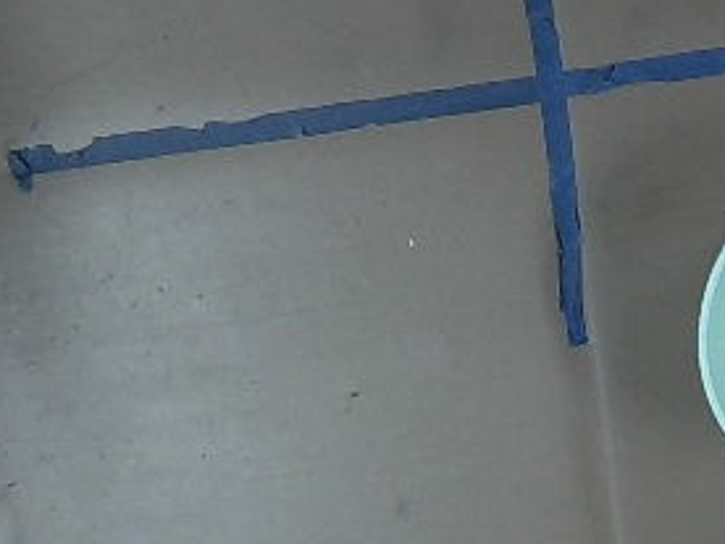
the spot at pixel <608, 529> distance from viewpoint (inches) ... 19.2
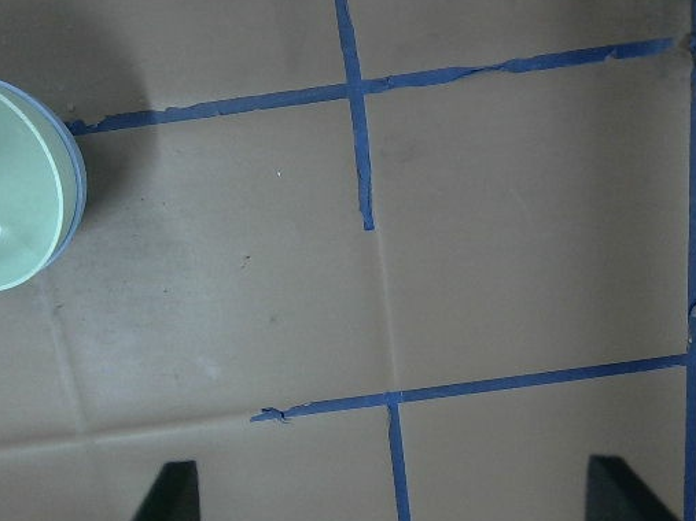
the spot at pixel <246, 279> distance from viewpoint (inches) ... 18.5
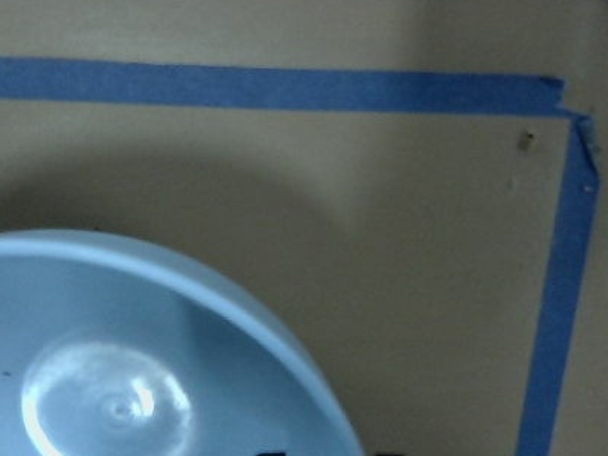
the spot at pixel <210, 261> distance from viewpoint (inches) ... 7.0
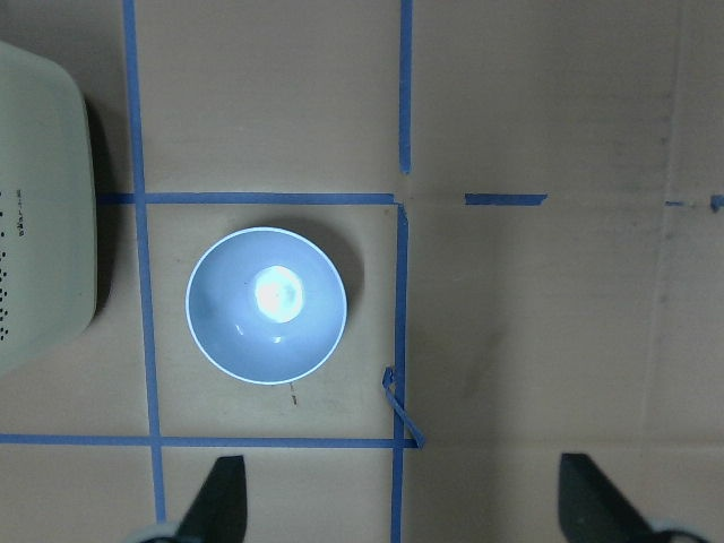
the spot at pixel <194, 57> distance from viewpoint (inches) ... 17.9
